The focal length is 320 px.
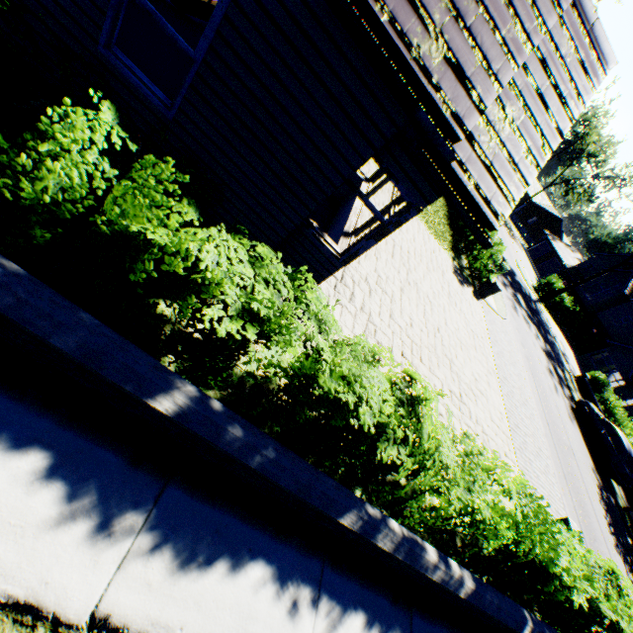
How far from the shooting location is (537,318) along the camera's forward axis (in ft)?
87.5

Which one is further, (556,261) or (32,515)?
(556,261)

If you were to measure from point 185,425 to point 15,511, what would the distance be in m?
1.27

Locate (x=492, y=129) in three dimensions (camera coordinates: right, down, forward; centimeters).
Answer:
(215, -230, 388)

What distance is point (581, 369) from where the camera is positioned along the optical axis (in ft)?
107

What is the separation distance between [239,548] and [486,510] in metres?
2.82

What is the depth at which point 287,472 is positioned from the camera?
3227mm

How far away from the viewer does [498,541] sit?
14.6 ft

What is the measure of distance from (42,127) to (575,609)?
9.21 metres

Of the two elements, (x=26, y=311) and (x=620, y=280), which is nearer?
(x=26, y=311)

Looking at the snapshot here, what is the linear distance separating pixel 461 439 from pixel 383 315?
388 centimetres

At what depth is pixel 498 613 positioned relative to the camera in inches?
182

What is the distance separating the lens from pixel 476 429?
8781 mm

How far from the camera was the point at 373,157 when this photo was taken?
14.3 feet

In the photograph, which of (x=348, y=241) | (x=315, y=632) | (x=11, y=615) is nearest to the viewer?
(x=11, y=615)

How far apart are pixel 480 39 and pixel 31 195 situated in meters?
4.40

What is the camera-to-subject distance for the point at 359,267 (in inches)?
323

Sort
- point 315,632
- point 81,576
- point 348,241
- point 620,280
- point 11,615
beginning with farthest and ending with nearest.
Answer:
point 620,280 > point 348,241 > point 315,632 > point 81,576 > point 11,615

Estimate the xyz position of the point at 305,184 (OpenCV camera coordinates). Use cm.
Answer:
(-15, -178, 427)

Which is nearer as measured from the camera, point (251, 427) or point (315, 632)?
point (251, 427)

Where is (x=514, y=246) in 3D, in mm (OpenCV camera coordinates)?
(26374, -9274, 42094)

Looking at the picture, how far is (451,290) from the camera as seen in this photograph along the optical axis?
13.0 metres

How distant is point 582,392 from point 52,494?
1257 inches
